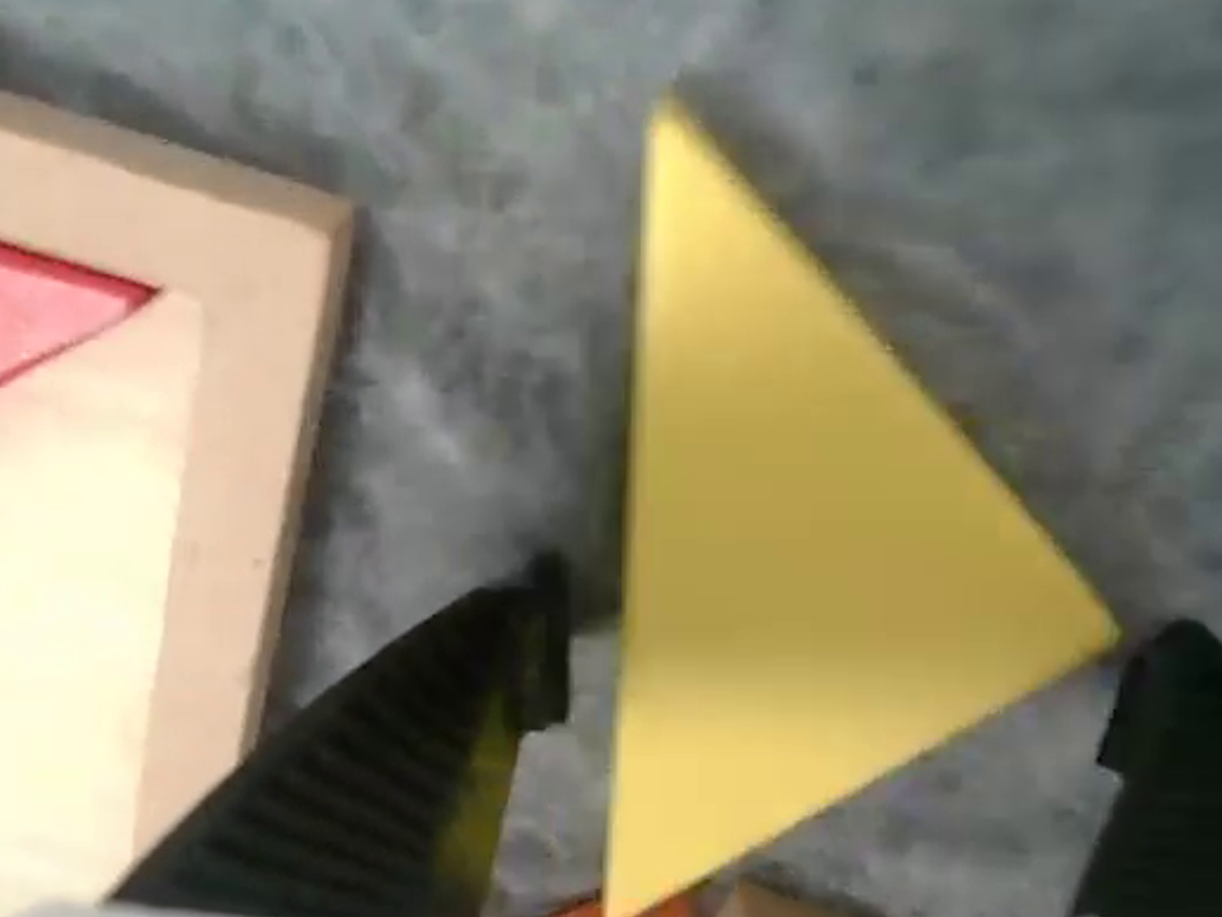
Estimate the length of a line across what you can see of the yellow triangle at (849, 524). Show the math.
Real size ~ 3.9 cm
Endpoints: (629, 512), (1045, 535)
Apparent size = sqrt((1045 - 629)**2 + (535 - 512)**2) = 417 px
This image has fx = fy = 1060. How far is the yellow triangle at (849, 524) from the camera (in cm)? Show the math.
Depth = focal length * real size / apparent size = 1060 * 3.9 / 417 = 9.9 cm
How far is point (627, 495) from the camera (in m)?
0.108
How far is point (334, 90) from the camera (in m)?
0.092
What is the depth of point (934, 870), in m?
0.129
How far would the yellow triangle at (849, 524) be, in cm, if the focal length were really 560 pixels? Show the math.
Depth = focal length * real size / apparent size = 560 * 3.9 / 417 = 5.2 cm
